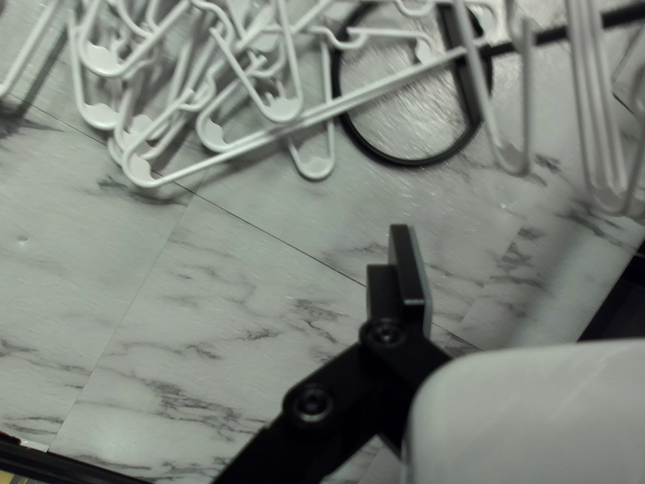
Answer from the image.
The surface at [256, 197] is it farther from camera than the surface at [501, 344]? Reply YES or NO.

NO

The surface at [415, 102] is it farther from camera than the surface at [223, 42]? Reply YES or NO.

YES

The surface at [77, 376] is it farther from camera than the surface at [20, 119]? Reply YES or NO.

YES

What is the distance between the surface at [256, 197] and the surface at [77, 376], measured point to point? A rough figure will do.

24 cm

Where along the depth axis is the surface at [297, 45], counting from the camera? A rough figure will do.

43 cm

